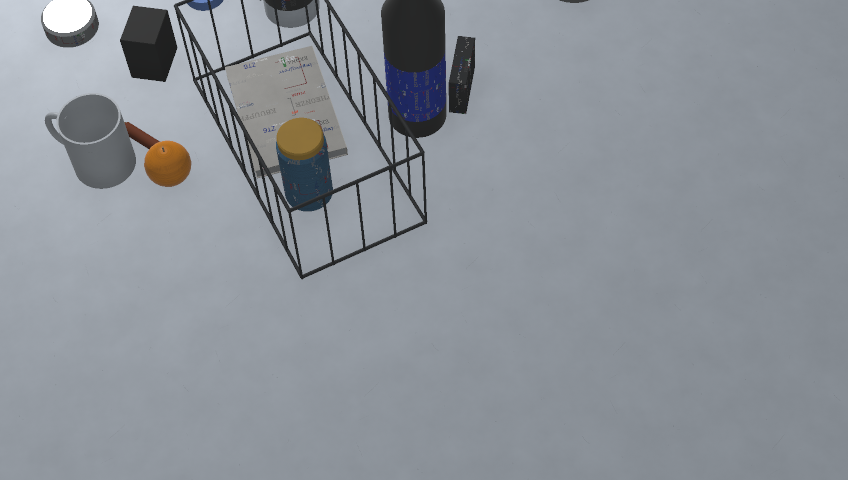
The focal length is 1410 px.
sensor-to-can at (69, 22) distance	2.2m
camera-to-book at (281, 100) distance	2.1m
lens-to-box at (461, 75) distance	2.1m
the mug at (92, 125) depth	2.1m
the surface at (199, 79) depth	2.2m
